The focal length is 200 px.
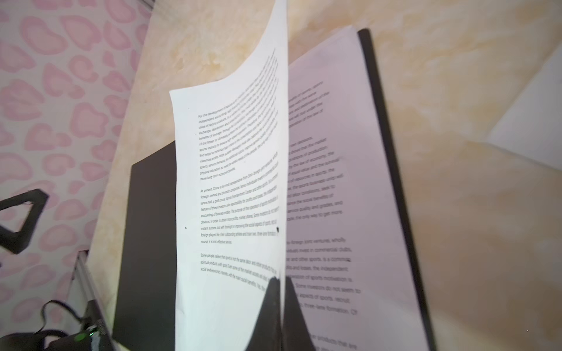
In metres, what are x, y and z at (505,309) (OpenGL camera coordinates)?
(0.113, -0.062, -0.098)

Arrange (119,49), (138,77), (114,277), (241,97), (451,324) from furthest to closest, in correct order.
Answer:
(119,49) > (138,77) > (114,277) > (241,97) > (451,324)

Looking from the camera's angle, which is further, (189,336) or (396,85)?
(189,336)

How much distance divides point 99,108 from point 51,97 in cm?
8.8

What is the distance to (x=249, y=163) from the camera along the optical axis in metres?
0.206

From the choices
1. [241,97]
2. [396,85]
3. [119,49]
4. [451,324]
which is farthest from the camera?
[119,49]

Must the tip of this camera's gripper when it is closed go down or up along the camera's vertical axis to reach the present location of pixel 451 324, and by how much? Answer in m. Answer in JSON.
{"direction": "down", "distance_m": 0.026}

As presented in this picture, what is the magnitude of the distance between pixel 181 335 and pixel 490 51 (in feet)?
1.200

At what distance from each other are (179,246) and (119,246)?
0.245 m

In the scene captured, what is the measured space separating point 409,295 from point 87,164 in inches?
30.27

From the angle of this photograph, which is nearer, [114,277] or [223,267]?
[223,267]

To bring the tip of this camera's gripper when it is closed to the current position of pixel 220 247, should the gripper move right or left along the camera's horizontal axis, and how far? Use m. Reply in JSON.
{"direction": "left", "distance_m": 0.062}

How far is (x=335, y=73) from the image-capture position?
17.4cm

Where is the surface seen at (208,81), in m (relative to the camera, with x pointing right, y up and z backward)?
(-0.109, 0.137, -0.303)

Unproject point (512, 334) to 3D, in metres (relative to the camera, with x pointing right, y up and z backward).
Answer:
(0.113, -0.072, -0.095)

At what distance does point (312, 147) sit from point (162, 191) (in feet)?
0.900

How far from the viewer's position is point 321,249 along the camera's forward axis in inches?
6.11

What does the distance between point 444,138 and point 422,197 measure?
37 mm

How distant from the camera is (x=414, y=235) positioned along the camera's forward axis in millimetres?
123

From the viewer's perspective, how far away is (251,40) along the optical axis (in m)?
0.256

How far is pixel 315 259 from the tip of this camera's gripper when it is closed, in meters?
0.070

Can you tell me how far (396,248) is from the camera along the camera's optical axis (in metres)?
0.127

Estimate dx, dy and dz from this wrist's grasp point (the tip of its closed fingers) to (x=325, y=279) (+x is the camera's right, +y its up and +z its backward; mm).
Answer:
(36, -24, -56)

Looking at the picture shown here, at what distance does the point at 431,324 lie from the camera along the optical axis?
0.368 feet

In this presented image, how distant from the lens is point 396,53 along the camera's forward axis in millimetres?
148

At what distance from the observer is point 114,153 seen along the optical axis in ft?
1.961

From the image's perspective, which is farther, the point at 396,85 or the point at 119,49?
the point at 119,49
